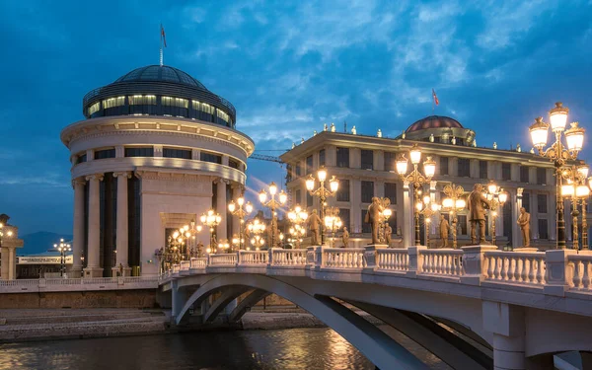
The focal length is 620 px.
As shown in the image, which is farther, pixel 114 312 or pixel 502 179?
pixel 502 179

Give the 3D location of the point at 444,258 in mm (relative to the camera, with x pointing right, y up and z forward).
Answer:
(3293, -1619, 13828)

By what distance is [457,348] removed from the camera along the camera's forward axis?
18.5m

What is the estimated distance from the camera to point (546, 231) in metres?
75.8

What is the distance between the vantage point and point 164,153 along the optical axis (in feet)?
215

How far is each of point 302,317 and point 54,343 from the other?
55.4ft

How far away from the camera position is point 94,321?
43000 millimetres

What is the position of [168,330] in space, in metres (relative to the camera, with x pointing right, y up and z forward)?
(-8.64, -9.80, 42.16)

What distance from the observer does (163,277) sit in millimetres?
51344

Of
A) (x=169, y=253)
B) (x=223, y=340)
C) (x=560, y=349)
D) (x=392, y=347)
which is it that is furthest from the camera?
(x=169, y=253)

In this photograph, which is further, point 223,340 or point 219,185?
point 219,185

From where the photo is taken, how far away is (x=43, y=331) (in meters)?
38.8

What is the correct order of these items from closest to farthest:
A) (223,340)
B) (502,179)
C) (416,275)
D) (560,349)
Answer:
(560,349)
(416,275)
(223,340)
(502,179)

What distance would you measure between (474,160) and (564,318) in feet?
208

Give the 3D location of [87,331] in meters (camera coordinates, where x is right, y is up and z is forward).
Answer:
(-13.30, -9.31, 39.75)

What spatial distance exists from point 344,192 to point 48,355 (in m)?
37.4

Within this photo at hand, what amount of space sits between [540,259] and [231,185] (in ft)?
206

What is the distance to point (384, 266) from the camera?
54.5 ft

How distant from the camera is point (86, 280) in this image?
5181cm

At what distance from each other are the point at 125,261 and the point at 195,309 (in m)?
19.2

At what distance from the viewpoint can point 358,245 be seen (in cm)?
6359

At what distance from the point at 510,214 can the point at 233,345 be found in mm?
46861

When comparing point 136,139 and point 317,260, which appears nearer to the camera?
point 317,260
